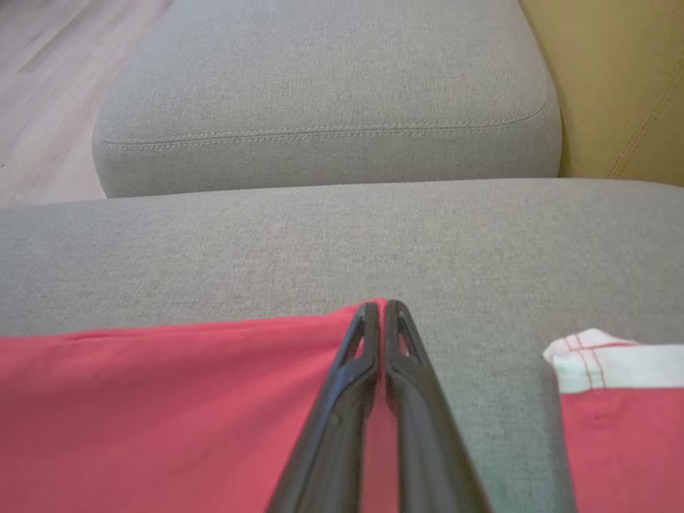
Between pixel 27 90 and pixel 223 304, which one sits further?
pixel 27 90

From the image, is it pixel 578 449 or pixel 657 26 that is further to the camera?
pixel 657 26

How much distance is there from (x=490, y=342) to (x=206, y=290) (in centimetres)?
16.6

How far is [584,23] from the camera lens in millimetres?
347

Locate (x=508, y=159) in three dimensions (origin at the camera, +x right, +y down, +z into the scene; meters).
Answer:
(0.174, -0.101, 0.359)

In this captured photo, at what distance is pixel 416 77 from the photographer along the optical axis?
0.369m

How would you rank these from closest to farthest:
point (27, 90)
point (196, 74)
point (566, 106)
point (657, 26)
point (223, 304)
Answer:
point (223, 304) < point (657, 26) < point (566, 106) < point (196, 74) < point (27, 90)

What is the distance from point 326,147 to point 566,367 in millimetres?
307

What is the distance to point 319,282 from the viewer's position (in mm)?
212

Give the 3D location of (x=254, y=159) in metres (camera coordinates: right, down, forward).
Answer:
(-0.091, -0.101, 0.389)

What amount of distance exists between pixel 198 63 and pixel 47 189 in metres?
0.775

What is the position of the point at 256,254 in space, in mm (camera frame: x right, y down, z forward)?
(-55, -1, 235)

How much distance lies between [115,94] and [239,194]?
0.905 feet

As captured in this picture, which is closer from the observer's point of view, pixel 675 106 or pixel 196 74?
pixel 675 106

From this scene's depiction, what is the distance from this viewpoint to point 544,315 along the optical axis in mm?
178

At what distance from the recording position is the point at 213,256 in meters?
0.239

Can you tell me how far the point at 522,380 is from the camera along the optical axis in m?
0.159

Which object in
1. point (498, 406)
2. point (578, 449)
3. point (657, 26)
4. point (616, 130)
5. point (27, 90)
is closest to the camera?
point (578, 449)

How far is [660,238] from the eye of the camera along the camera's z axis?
20.9 centimetres

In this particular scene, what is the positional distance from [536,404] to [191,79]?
458 millimetres

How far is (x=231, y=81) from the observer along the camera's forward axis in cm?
40.6

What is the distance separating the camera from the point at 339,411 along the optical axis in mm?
66

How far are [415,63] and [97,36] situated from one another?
1627 mm
